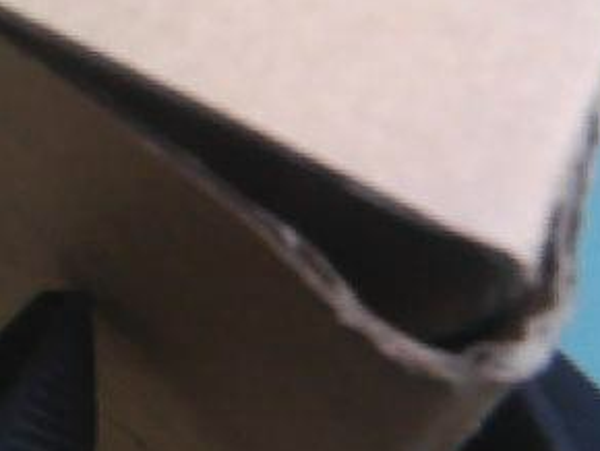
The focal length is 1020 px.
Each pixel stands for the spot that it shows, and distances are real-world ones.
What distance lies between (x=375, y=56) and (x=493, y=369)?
26 mm

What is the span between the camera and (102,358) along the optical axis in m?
0.14

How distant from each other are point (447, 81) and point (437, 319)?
0.064 feet

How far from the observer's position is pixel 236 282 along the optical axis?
94 millimetres

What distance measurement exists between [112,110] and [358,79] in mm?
21

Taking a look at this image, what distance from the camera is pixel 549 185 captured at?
0.07 metres

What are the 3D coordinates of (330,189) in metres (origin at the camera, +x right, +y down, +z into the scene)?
(0.002, -0.003, 0.077)

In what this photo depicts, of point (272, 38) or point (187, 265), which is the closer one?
point (272, 38)

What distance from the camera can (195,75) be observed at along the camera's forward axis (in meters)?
0.08

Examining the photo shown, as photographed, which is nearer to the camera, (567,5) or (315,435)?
(567,5)

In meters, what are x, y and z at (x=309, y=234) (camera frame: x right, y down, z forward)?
(0.001, 0.001, 0.084)

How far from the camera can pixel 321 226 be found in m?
0.08

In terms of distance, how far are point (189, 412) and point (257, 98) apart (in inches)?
2.68

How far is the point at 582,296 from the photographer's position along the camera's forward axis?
28.1cm

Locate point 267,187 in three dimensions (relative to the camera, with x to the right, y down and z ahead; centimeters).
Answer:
(-0.3, -0.3, 8.1)

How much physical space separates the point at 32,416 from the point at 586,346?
0.678 ft

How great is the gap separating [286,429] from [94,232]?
3.1cm

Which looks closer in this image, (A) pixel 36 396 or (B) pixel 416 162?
(B) pixel 416 162

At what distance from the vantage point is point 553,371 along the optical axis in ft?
0.34

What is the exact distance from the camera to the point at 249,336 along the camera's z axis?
10.2 centimetres

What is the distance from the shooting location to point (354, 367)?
0.303ft
